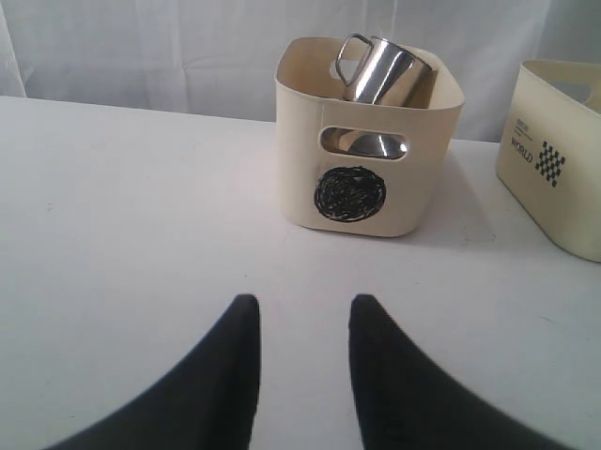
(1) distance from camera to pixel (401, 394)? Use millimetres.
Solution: 74
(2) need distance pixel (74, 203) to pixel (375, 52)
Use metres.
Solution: 0.366
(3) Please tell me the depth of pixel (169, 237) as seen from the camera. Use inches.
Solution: 17.5
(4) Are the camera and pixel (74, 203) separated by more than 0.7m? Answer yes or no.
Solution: no
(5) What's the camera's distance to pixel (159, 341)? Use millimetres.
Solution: 334
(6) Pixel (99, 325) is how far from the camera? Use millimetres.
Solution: 342
